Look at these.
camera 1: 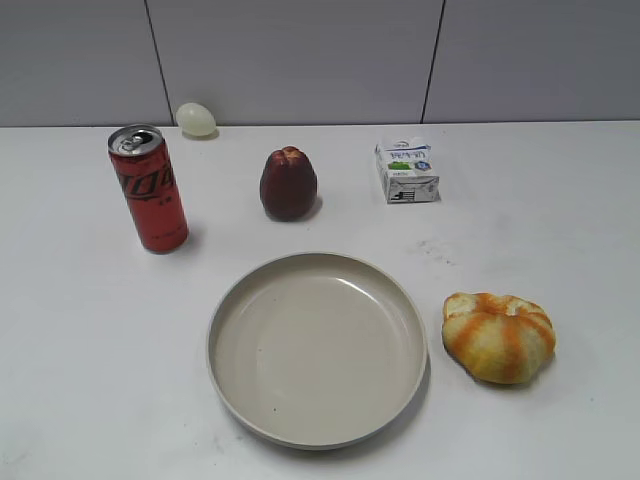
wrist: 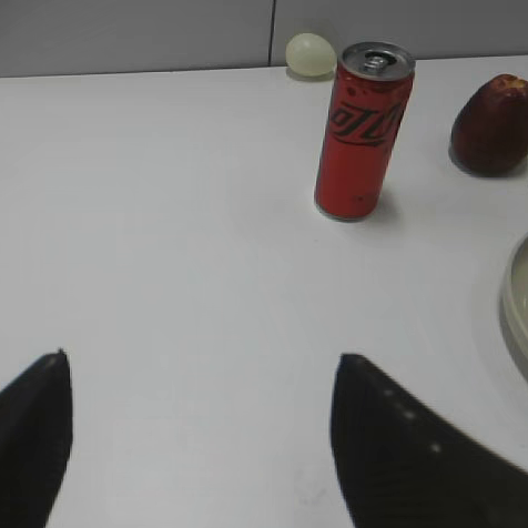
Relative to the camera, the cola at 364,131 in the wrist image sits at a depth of 39.4 cm.
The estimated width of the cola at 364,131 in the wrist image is 5.0 cm.
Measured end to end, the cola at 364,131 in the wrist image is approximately 14.3 cm.
